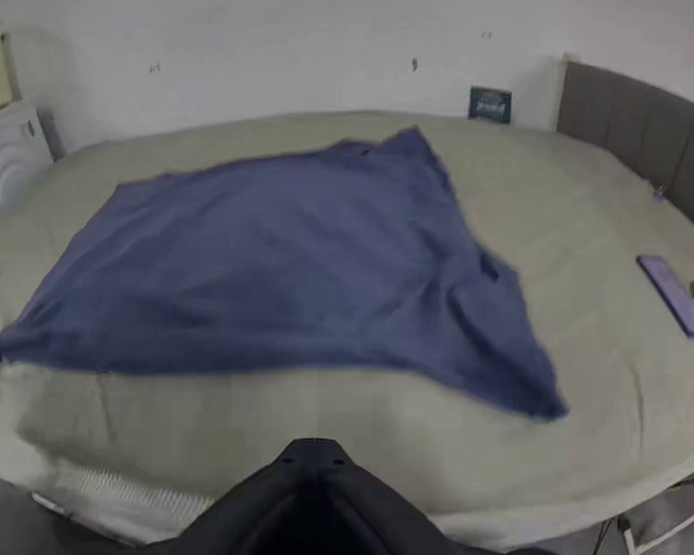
> Range to the spot at pixel (530, 395), in mm? Just the number.
221
> Range to the spot at pixel (226, 389), in mm? Just the number.
228
> Range to the spot at pixel (228, 265), in mm? Just the number.
340
> Range to the spot at pixel (499, 444), in mm? Just the number.
199
